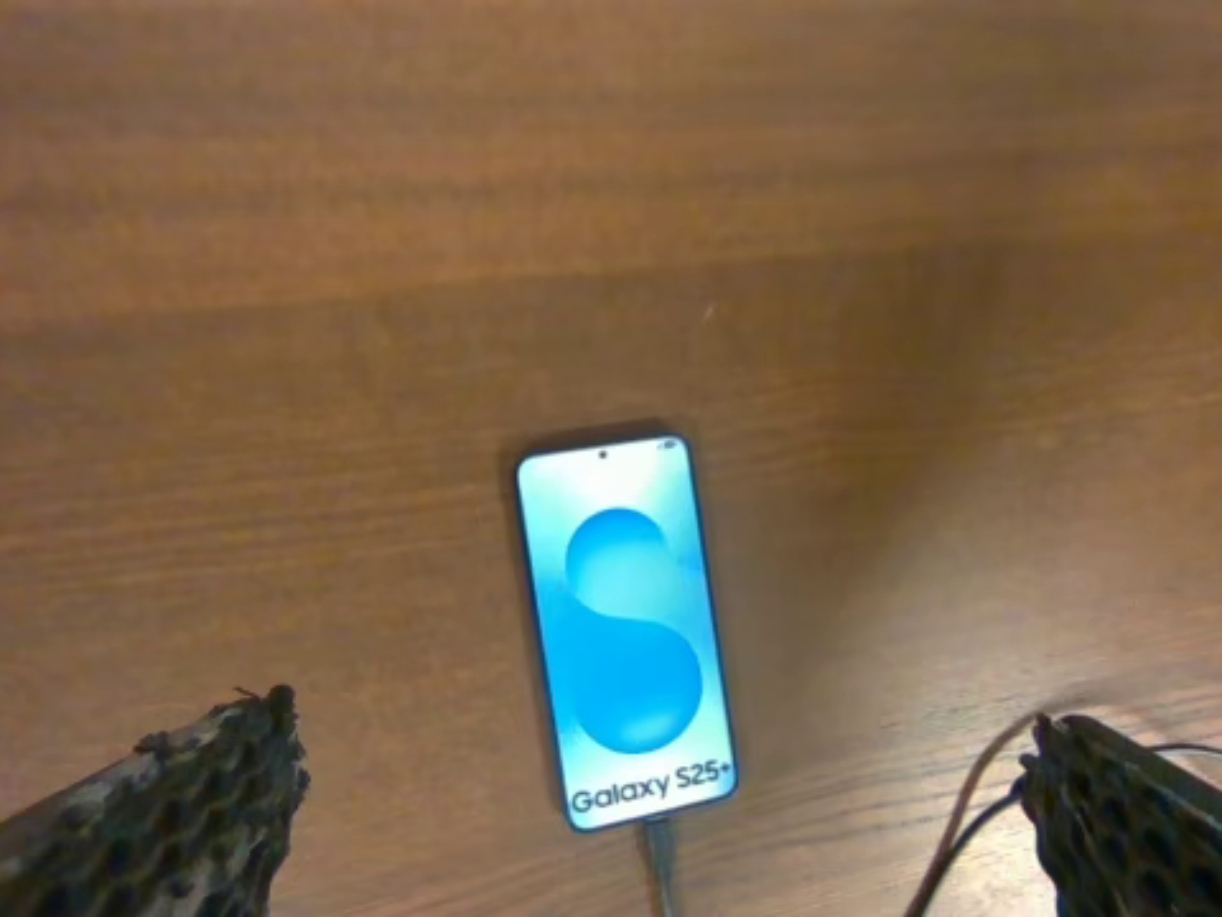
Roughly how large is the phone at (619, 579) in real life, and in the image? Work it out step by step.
True span: about 15.7 cm
Opposite edges: (599, 443), (654, 814)
Apparent span = sqrt((654 - 599)^2 + (814 - 443)^2) = 375 px
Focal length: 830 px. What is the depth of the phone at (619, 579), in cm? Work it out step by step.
Distance from the camera = focal length * true span / apparent span = 830 * 15.7 / 375 = 34.7 cm
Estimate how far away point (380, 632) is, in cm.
32.9
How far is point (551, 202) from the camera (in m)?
0.351
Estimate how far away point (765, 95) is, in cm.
37.7
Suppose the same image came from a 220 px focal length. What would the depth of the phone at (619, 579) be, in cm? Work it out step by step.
Distance from the camera = focal length * true span / apparent span = 220 * 15.7 / 375 = 9.2 cm
